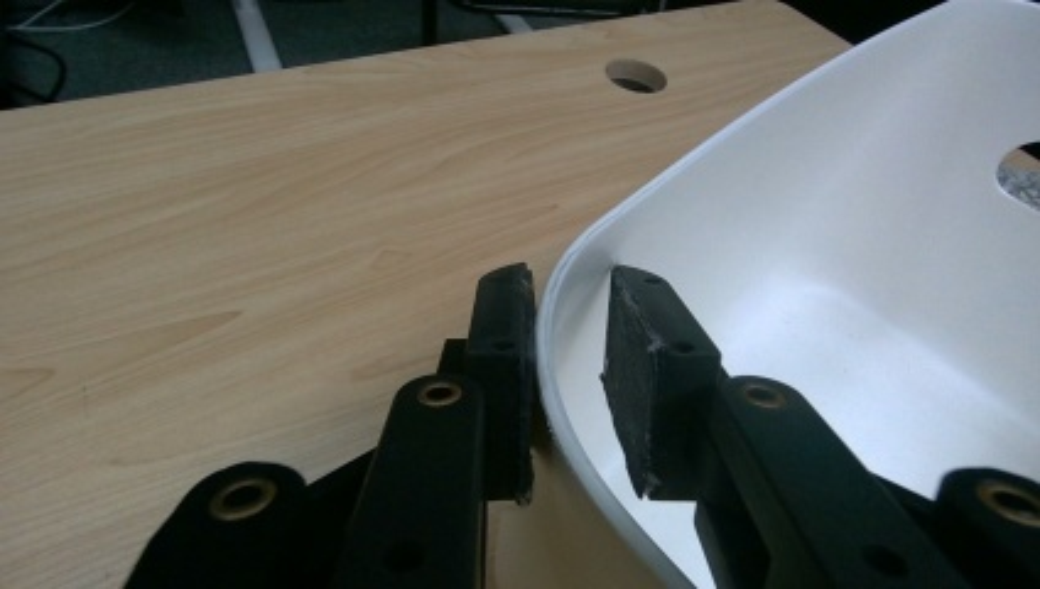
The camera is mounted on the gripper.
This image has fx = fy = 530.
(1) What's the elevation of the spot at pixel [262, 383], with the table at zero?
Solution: It's 0.0 centimeters up.
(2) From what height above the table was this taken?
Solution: The camera is at 21.0 centimeters.
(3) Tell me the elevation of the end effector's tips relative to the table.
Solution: The drop is 11.8 centimeters.
